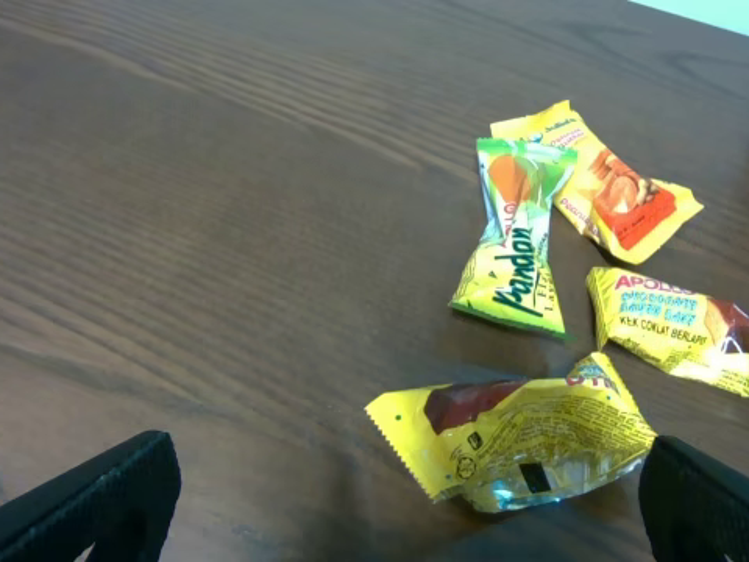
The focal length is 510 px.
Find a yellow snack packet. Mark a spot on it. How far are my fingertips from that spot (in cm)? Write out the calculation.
Where the fingertips would meet: pixel (401, 460), depth ~ 9.5 cm
Yellow snack packet: pixel (512, 444), depth ~ 18.1 cm
Ahead = object depth - fingertip depth = 18.1 - 9.5 = 8.6 cm
Right of the fingertips ~ 3.9 cm
Down from the fingertips ~ 2.5 cm
Total distance = sqrt(ahead**2 + right**2 + down**2) = sqrt(8.6**2 + 3.9**2 + 2.5**2) = 9.8 cm
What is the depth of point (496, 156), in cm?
27.7
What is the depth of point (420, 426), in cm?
18.8
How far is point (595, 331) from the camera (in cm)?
25.6
